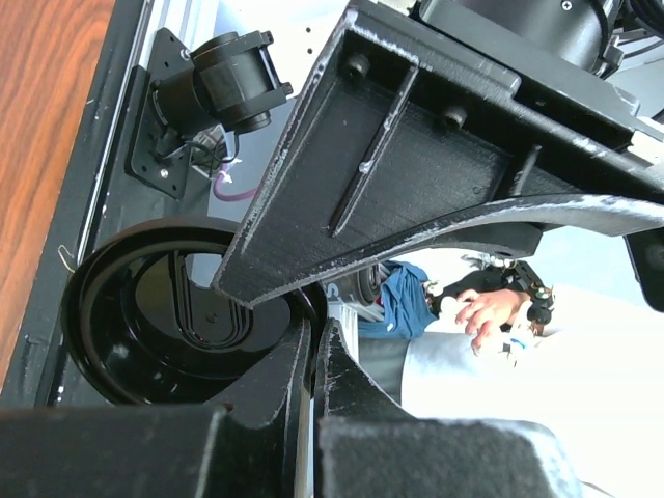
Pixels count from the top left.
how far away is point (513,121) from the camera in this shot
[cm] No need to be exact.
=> That's 11 centimeters.
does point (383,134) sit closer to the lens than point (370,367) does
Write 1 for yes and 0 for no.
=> 1
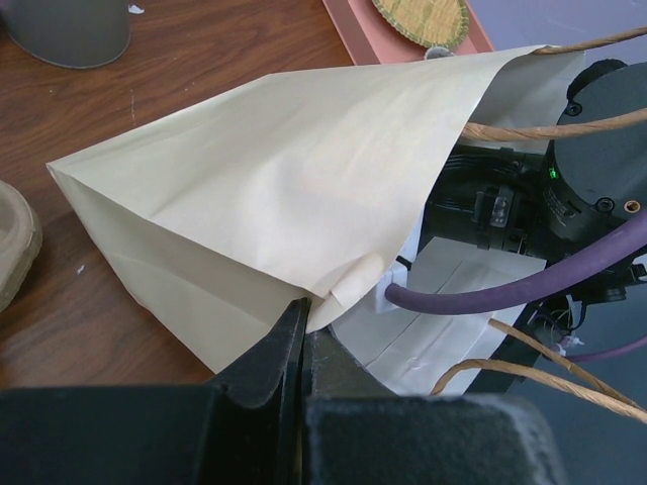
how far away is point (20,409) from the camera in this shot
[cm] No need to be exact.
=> That's 3 centimeters.
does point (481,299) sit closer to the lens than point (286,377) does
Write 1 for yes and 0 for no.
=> 0
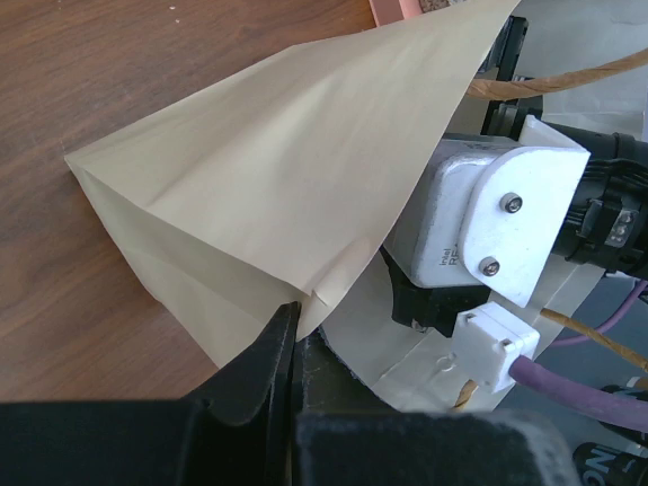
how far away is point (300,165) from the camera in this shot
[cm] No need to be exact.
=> That's 16 centimeters.
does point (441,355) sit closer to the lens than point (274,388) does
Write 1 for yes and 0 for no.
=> 0
